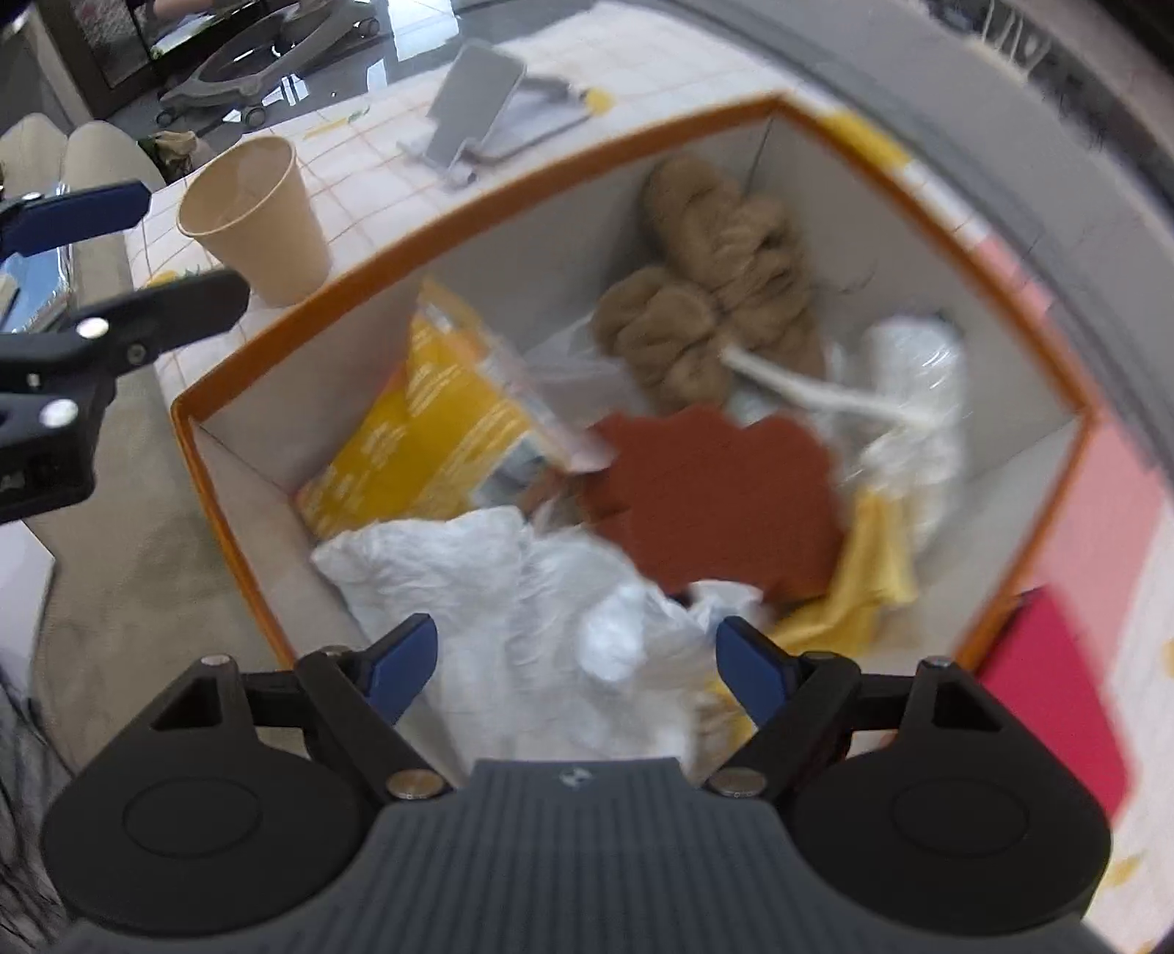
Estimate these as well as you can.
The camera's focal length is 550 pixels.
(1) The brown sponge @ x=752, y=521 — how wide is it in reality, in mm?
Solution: 61 mm
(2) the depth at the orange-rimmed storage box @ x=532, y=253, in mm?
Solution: 195 mm
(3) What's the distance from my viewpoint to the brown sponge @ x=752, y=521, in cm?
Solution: 19.9 cm
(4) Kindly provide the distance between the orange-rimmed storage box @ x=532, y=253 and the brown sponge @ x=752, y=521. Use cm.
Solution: 13.1 cm
